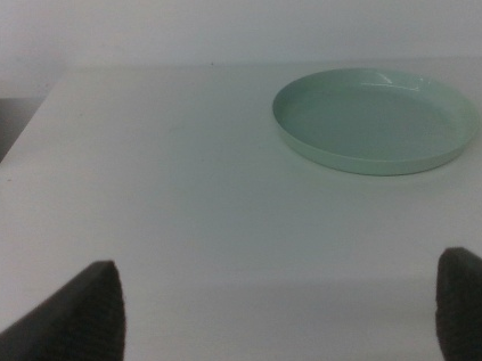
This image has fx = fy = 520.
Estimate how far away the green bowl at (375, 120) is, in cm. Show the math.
Real size ≈ 18.4 cm
Opposite edges: (277, 122), (479, 122)
Size in pixels = 479 - 277 = 202 px
Depth = focal length · real size / size in pixels = 520 · 18.4 / 202 = 47.4 cm
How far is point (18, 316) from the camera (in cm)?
30.3
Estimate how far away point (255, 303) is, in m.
0.309
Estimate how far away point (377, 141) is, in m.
0.465
